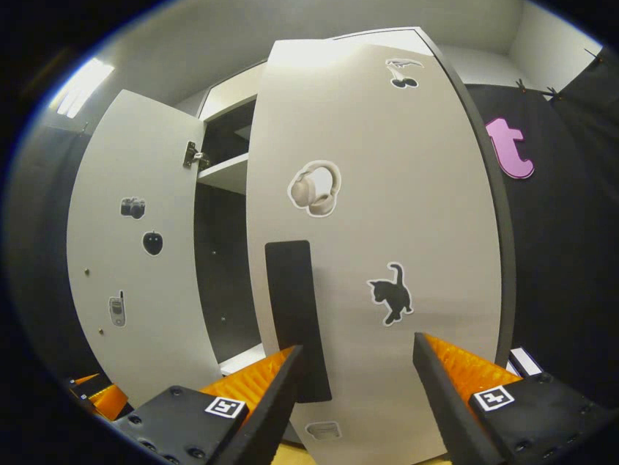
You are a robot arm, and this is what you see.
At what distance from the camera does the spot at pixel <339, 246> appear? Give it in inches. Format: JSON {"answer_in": 8.3}
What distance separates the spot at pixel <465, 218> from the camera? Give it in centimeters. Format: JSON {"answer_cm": 17.5}
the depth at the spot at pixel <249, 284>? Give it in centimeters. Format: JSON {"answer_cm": 57.6}
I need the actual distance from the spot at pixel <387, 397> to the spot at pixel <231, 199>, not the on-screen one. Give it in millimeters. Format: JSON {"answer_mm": 537}
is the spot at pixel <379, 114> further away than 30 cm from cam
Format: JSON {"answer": false}
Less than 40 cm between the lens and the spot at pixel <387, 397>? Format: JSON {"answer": true}
